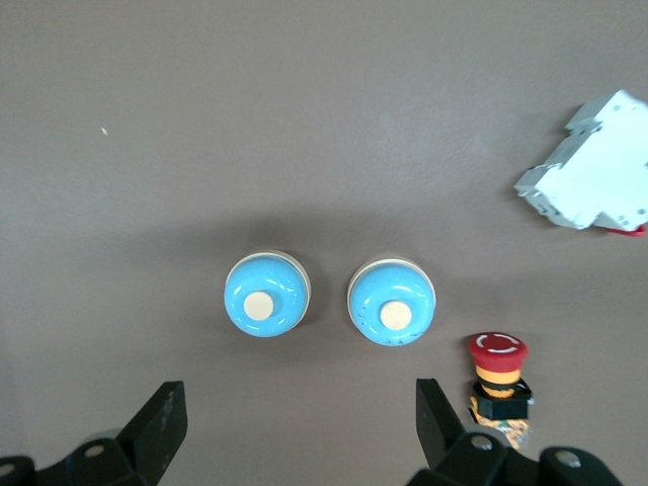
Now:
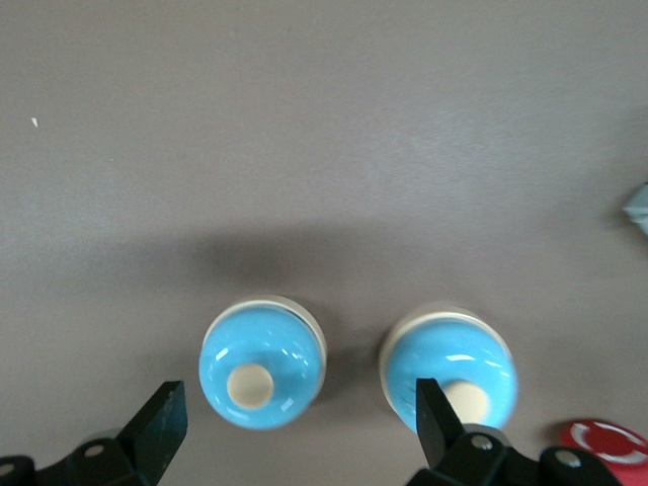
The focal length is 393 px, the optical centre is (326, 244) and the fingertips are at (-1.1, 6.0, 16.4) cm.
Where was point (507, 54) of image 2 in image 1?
[433, 78]
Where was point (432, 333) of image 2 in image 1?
[380, 272]
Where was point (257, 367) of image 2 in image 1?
[263, 294]
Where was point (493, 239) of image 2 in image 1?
[424, 209]
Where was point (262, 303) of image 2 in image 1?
[265, 254]
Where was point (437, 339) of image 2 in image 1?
[383, 276]
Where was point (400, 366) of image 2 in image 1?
[358, 294]
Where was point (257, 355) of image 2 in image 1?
[262, 287]
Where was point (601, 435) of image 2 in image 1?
[494, 340]
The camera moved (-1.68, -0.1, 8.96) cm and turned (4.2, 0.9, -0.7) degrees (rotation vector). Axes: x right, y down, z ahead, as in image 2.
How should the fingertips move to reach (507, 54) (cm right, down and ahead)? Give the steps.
In image 1: (433, 78)
Lens distortion: small
Without the rotation = (433, 78) rotated by (-4.2, -0.9, 0.7) degrees = (425, 113)
Shift in x = 425 − 507 = -82 px
Pixels from centre = 425 − 326 = 99 px
Depth = (focal length × move right − pixels from centre × move ahead) ÷ shift = (393 × (-1.68) − 99 × 8.96) ÷ (-82) = (-660.24 − 887.04) ÷ (-82) = -1547.28 ÷ (-82) = 18.9 cm
Right of the camera ≈ 8.8 cm
Down from the camera ≈ -9.3 cm
From the fingertips = (right, down, depth) − fingertips = (8.8, -9.3, 18.9) − (-1.1, 6.0, 16.4) = (9.9, -15.3, 2.5) cm
Between the fingers? no
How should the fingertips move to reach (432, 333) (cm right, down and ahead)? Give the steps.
In image 1: (380, 272)
Lens distortion: small
Without the rotation = (380, 272) rotated by (-4.2, -0.9, 0.7) degrees = (374, 302)
Shift in x = 374 − 432 = -58 px
Pixels from centre = 374 − 326 = 48 px
Depth = (focal length × move right − pixels from centre × move ahead) ÷ shift = (393 × (-1.68) − 48 × 8.96) ÷ (-58) = (-660.24 − 430.08) ÷ (-58) = -1090.32 ÷ (-58) = 18.8 cm
Right of the camera = (x − centre x) × depth ÷ focal length = (432 − 326) × 18.8 ÷ 393 = 5.1 cm
Down from the camera = (y − centre y) × depth ÷ focal length = (333 − 244) × 18.8 ÷ 393 = 4.3 cm
From the fingertips = (right, down, depth) − fingertips = (5.1, 4.3, 18.8) − (-1.1, 6.0, 16.4) = (6.2, -1.7, 2.4) cm
Between the fingers? no
